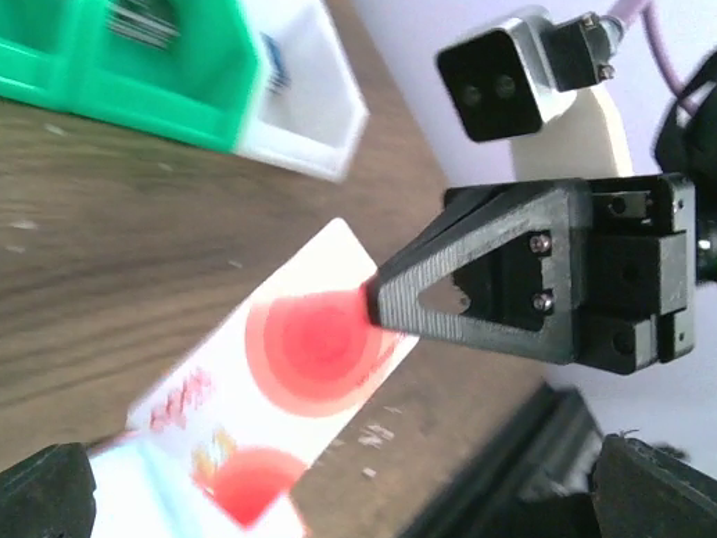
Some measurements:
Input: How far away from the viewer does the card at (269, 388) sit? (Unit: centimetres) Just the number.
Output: 16.2
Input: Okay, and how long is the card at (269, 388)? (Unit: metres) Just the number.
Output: 0.074
